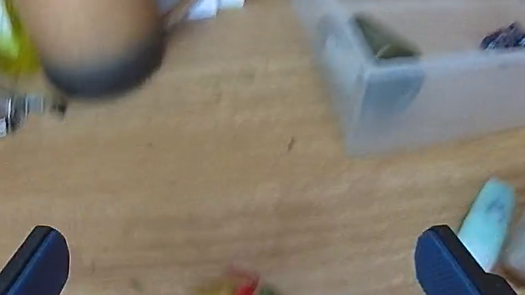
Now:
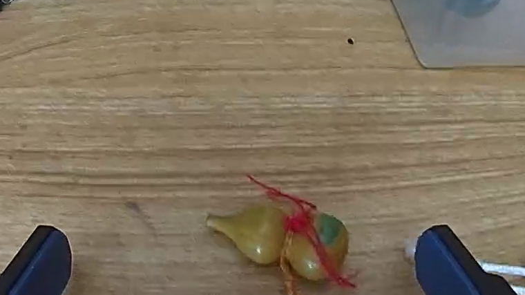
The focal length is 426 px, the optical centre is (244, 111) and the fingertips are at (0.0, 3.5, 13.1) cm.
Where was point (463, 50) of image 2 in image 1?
[382, 142]
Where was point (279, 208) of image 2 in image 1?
[234, 283]
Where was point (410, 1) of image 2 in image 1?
[340, 102]
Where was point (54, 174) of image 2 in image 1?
[76, 264]
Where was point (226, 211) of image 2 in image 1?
[198, 285]
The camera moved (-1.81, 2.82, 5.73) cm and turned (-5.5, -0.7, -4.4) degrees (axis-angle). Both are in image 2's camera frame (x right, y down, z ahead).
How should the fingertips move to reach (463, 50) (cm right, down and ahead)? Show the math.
Match in image 1: (382, 142)
Lens distortion: too large to triangulate
Depth by eye ≈ 16.7 cm
Right of the camera ≈ 9.5 cm
Down from the camera ≈ -2.7 cm
From the fingertips = (right, down, depth) − fingertips = (9.5, -2.7, 16.7) − (0.0, 3.5, 13.1) = (9.5, -6.2, 3.6) cm
Between the fingers? no
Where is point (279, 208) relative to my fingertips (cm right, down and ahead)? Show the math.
Match in image 1: (234, 283)
Lens distortion: small
Without the rotation = (234, 283) rotated by (5.5, 0.7, 4.4) degrees = (228, 236)
Shift in x = 228 − 279 = -51 px
Pixels from centre = 228 − 244 = -16 px
Depth = (focal length × move right − pixels from centre × move ahead) / shift = (426 × (-1.81) − (-16) × 5.73) / (-51) = (-771.06 − (-91.68)) / (-51) = -679.38 / (-51) = 13.3 cm
Right of the camera = (x − centre x) × depth / focal length = (279 − 244) × 13.3 / 426 = 1.1 cm
Down from the camera = (y − centre y) × depth / focal length = (208 − 111) × 13.3 / 426 = 3.0 cm
From the fingertips = (right, down, depth) − fingertips = (1.1, 3.0, 13.3) − (0.0, 3.5, 13.1) = (1.1, -0.5, 0.2) cm
Between the fingers? yes
